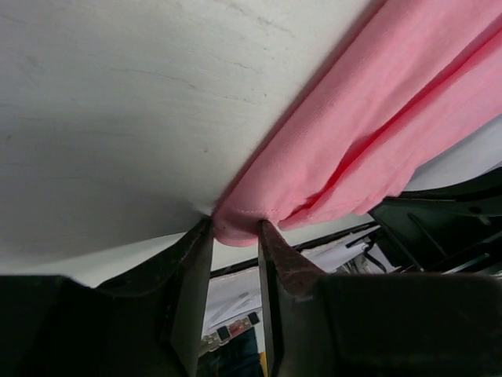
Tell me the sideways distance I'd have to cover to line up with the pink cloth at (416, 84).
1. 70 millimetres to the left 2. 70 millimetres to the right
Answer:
2. 70 millimetres to the right
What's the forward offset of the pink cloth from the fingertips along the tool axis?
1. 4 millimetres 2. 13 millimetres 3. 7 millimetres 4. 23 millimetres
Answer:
4. 23 millimetres
